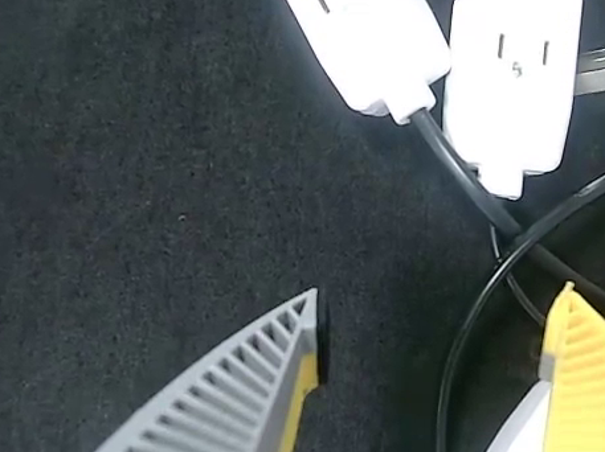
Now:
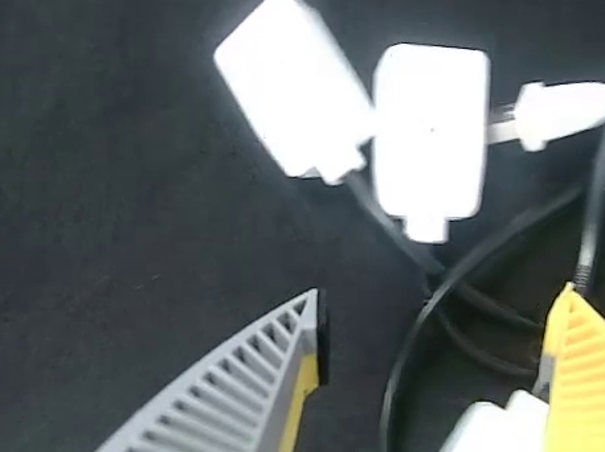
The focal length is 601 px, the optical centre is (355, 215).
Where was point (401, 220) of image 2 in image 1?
[476, 169]
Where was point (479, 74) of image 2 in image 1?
[575, 11]
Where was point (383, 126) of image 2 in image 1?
[459, 63]
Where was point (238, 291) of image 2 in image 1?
[283, 236]
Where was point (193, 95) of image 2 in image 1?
[245, 17]
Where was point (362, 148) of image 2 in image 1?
[432, 85]
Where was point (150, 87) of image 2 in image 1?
[198, 4]
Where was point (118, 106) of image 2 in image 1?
[162, 22]
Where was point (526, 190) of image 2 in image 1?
out of view
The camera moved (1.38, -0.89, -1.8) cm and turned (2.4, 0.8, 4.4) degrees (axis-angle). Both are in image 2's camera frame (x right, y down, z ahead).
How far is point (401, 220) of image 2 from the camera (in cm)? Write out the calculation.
Same point in image 1: (476, 169)
Lens distortion: small
Corrected for the turn = (476, 169) rotated by (-2.4, -0.8, -4.4) degrees = (464, 186)
Parallax in x = 464 - 401 = 63 px
Pixels from centre = 464 - 355 = 109 px
Depth = (focal length * move right - pixels from centre * move ahead) / parallax = (601 * 1.38 - 109 * (-1.8)) / 63 = (829.38 - (-196.2)) / 63 = 1025.58 / 63 = 16.3 cm
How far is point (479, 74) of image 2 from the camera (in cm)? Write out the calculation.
Same point in image 1: (575, 11)
Lens distortion: small
Corrected for the turn = (575, 11) rotated by (-2.4, -0.8, -4.4) degrees = (548, 24)
Parallax in x = 548 - 479 = 69 px
Pixels from centre = 548 - 355 = 193 px
Depth = (focal length * move right - pixels from centre * move ahead) / parallax = (601 * 1.38 - 193 * (-1.8)) / 69 = (829.38 - (-347.4)) / 69 = 1176.78 / 69 = 17.1 cm
